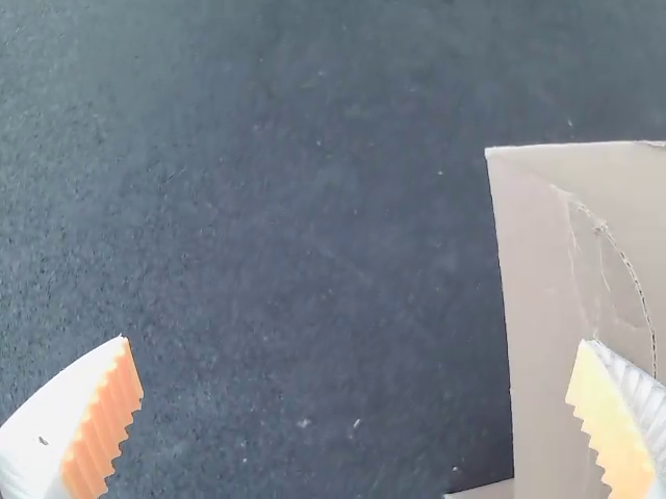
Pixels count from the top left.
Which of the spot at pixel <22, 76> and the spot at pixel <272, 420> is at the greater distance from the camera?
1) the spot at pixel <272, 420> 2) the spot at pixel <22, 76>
2
